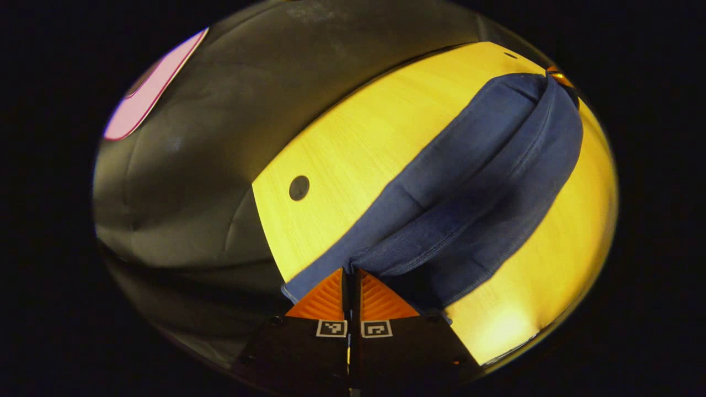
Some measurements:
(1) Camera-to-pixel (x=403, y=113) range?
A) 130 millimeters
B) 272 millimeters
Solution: B) 272 millimeters
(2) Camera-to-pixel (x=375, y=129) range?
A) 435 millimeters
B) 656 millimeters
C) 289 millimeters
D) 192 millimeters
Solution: C) 289 millimeters
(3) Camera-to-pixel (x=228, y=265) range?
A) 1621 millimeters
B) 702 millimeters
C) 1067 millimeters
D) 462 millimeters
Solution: D) 462 millimeters
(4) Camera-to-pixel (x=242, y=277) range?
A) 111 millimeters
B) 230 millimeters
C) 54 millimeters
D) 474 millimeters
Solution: D) 474 millimeters
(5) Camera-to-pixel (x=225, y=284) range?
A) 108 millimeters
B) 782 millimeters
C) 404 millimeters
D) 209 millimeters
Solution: C) 404 millimeters
